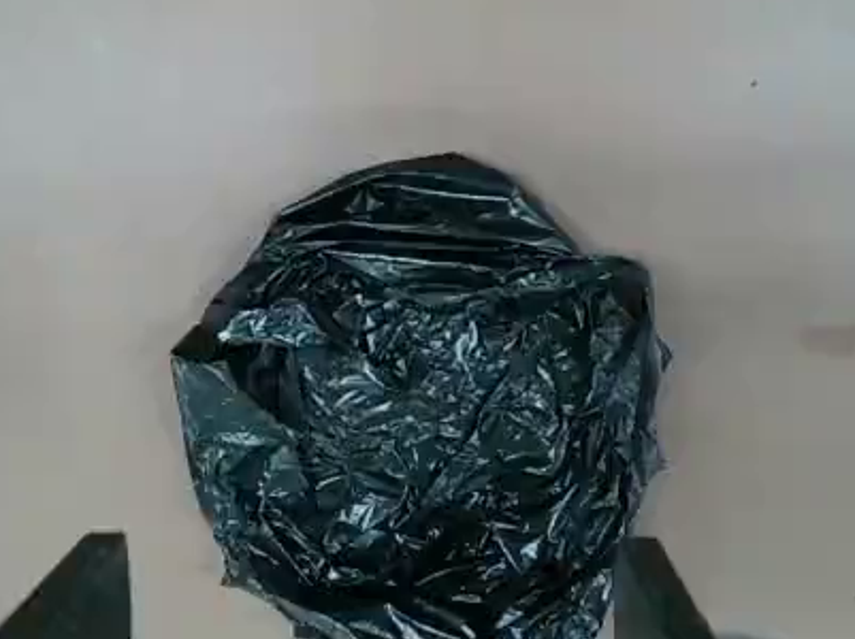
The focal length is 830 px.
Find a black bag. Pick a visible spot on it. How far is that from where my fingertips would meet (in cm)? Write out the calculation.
Where the fingertips would meet: pixel (377, 550), depth ≈ 15.6 cm
Black bag: pixel (421, 382), depth ≈ 57.7 cm
Forward = object depth - fingertip depth = 57.7 - 15.6 = 42.1 cm
Right of the fingertips ≈ 0.8 cm
Down from the fingertips ≈ 1.9 cm
Distance = √(forward² + right² + down²) = √(42.1² + 0.8² + 1.9²) = 42.2 cm
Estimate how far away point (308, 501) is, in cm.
61.0
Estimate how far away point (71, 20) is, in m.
0.549
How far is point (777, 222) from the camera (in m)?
0.579
